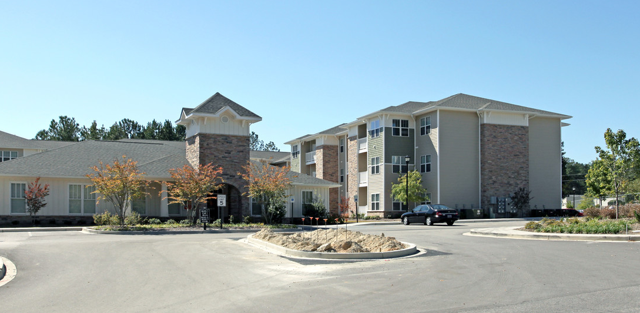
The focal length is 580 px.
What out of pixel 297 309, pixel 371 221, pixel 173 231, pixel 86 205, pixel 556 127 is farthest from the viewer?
pixel 556 127

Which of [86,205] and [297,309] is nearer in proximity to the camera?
[297,309]

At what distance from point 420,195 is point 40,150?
35860 millimetres

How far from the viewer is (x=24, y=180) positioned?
3434 centimetres

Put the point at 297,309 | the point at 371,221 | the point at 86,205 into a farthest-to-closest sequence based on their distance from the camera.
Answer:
the point at 371,221 > the point at 86,205 > the point at 297,309

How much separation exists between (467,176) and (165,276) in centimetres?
4314

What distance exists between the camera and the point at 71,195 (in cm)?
3556

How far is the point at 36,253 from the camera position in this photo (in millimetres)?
17651

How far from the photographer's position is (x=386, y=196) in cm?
5433

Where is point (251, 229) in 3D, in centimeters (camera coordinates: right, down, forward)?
(-370, 394, 3126)

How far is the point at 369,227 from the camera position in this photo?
37.2m

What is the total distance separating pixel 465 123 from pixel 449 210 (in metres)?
16.5

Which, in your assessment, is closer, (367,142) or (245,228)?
(245,228)

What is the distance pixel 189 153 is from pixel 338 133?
2802cm

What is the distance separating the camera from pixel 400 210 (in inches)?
2124

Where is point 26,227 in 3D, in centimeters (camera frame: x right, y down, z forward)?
(-1674, 404, 3287)

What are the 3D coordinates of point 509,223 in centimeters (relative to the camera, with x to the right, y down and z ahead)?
(1212, 431, 3762)

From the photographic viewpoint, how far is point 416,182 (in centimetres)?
5059

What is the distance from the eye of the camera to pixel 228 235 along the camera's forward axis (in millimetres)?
27292

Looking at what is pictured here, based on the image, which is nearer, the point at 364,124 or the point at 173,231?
the point at 173,231

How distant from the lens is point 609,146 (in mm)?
30836

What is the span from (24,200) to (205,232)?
13199 mm

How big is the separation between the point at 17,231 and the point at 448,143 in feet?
116
